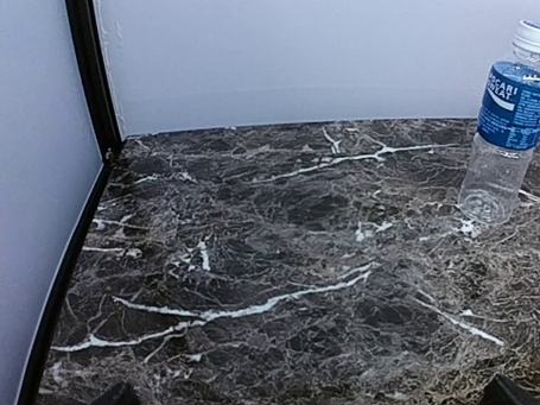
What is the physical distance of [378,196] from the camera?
0.43m

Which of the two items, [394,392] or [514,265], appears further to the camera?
[514,265]

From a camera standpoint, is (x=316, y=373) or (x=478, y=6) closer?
(x=316, y=373)

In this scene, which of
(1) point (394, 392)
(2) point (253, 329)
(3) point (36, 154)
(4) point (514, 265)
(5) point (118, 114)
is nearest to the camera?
(1) point (394, 392)

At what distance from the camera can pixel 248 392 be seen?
0.868ft

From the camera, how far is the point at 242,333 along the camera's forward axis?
11.99 inches

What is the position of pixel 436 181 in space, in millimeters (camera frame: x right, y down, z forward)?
(193, -24, 446)

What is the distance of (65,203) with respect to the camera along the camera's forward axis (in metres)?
0.46

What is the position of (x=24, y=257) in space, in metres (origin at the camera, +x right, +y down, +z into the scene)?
(-0.245, 0.055, 0.354)

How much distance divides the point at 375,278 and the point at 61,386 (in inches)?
10.85

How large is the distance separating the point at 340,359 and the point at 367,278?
0.09 m

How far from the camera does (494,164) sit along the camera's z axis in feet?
1.12

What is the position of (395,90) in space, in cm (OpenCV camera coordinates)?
(19.0, -17.0, 58.3)

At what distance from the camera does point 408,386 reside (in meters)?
0.26

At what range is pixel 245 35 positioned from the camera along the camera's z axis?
1.712 ft

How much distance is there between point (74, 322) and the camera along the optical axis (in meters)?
0.31

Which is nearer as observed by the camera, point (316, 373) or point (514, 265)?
point (316, 373)

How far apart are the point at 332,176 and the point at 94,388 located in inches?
13.05

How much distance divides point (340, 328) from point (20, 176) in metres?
0.34

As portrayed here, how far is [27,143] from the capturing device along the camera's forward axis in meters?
0.38

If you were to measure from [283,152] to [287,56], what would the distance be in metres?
0.15

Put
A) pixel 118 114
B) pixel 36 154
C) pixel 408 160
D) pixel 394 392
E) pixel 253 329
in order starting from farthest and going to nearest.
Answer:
pixel 118 114, pixel 408 160, pixel 36 154, pixel 253 329, pixel 394 392

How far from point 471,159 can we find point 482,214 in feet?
0.20
